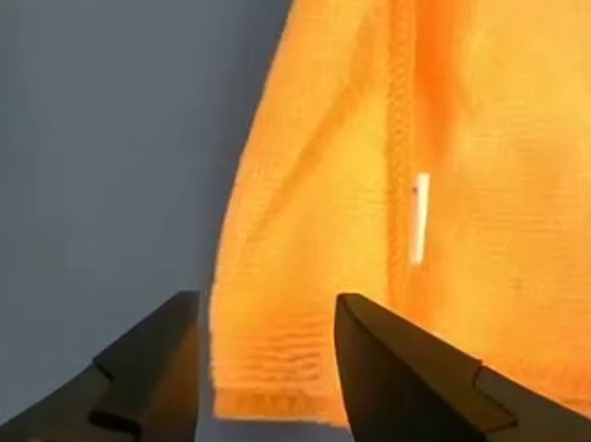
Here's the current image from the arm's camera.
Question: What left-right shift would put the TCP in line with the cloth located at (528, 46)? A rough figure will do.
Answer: 77 millimetres right, more or less.

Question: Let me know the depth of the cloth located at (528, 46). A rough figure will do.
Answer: About 161 millimetres from the camera.

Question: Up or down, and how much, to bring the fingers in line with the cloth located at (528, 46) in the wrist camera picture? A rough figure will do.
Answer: Target offset 45 millimetres up.

